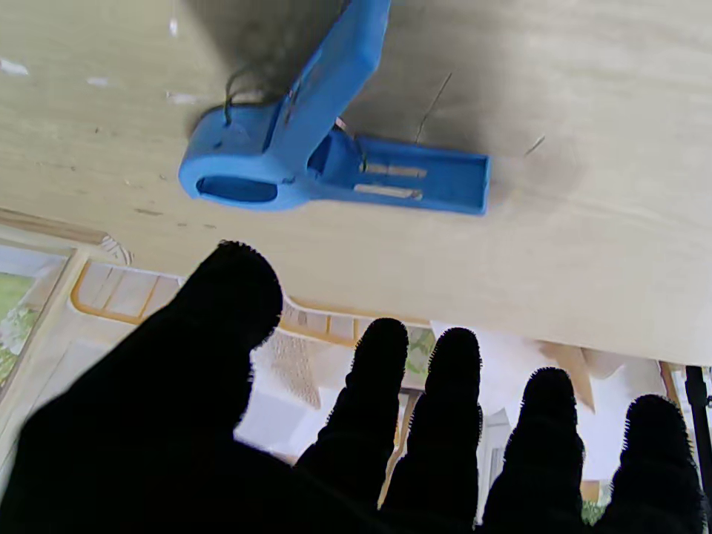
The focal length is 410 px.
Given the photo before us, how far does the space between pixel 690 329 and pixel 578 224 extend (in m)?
0.23

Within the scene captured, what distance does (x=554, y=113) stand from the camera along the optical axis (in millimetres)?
143

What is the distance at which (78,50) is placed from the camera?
169 millimetres

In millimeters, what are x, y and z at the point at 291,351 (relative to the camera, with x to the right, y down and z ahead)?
(-91, 121, 590)

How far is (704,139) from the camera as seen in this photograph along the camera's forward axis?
13.6cm

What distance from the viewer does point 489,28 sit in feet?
0.39

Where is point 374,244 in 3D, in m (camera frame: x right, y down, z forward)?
(0.015, -0.017, 0.296)

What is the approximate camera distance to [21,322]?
24.13 inches

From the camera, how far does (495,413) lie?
0.53 metres

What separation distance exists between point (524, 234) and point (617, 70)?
123 mm

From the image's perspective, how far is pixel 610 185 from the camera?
17.3 centimetres

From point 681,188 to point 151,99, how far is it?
0.24 metres

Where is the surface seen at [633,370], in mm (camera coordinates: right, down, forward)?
(435, 163, 597)

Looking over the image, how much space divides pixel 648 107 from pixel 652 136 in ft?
0.05

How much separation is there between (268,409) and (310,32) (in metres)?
0.52

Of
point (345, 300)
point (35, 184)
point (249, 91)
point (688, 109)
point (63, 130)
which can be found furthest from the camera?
point (345, 300)

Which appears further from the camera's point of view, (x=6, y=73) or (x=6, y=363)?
(x=6, y=363)

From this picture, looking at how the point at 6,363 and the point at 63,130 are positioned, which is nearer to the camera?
the point at 63,130

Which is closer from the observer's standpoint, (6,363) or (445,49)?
(445,49)

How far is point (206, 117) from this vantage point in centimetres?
18.6

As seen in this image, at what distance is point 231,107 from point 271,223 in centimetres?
12.6

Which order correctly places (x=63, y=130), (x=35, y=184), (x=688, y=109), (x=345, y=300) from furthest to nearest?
(x=345, y=300)
(x=35, y=184)
(x=63, y=130)
(x=688, y=109)

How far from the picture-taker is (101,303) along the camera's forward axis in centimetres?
63.0
